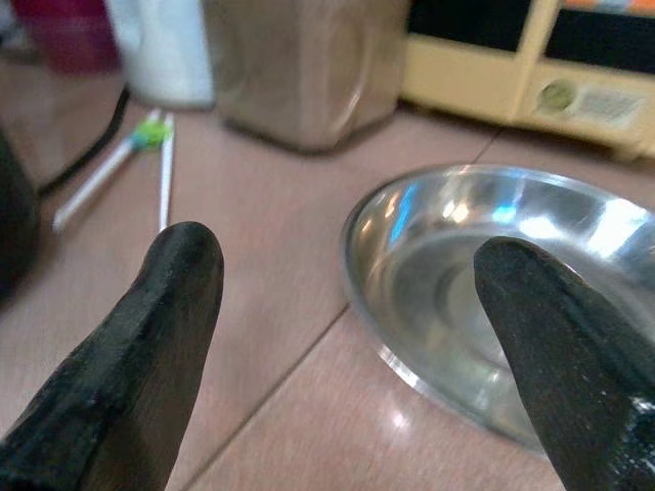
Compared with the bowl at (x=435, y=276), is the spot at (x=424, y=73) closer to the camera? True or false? false
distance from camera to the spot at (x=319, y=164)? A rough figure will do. I'd estimate 28 cm.
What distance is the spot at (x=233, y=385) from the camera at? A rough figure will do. Estimated at 16 cm.
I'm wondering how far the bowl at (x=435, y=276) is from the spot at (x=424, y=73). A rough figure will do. 19 cm or so.
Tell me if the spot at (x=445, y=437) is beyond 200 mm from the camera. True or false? false
